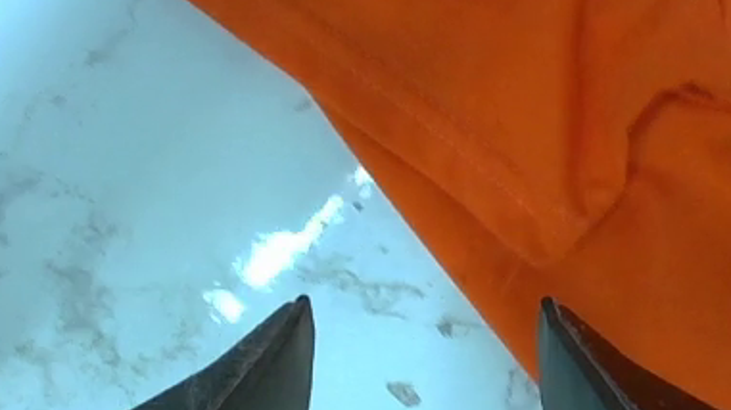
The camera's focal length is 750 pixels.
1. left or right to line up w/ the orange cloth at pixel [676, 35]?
Right.
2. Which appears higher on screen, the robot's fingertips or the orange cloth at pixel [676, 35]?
The orange cloth at pixel [676, 35].
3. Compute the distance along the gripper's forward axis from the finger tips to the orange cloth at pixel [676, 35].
8.4 cm.
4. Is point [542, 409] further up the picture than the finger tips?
No.
